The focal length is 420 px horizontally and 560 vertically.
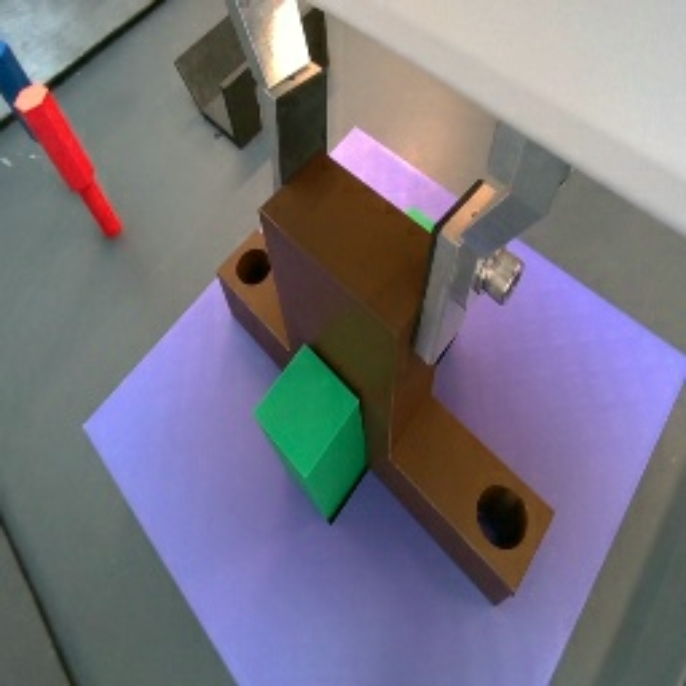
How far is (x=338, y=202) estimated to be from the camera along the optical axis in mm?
152

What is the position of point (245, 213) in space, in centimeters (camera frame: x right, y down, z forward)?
(-7.6, -8.5, 35.7)

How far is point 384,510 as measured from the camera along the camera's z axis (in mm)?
199

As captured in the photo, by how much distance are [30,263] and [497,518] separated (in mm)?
394

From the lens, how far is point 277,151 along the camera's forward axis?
0.150 metres

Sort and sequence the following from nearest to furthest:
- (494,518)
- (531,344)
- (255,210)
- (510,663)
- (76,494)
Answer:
(510,663)
(494,518)
(531,344)
(76,494)
(255,210)

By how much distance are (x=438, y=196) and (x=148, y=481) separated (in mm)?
211

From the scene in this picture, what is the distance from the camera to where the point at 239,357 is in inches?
9.40

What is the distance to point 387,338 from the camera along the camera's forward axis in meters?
0.131

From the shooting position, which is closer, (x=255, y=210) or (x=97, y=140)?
(x=255, y=210)

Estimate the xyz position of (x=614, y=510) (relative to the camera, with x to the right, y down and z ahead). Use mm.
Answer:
(127, 56, 188)

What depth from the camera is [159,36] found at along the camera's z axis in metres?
0.478

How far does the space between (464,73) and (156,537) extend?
20.3cm

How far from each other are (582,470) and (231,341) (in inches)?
7.42

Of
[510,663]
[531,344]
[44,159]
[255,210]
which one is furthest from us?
[44,159]

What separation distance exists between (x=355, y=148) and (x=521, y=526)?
20.9cm

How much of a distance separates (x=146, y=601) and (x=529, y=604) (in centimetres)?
20.8

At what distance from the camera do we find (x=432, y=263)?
11.8cm

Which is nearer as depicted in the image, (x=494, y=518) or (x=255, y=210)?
(x=494, y=518)

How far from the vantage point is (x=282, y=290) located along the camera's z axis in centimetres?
17.7

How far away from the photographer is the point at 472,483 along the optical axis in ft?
0.599

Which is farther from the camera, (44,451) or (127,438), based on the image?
(44,451)

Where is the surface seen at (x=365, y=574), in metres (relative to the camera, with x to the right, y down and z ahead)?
(0.014, 0.077, 0.189)
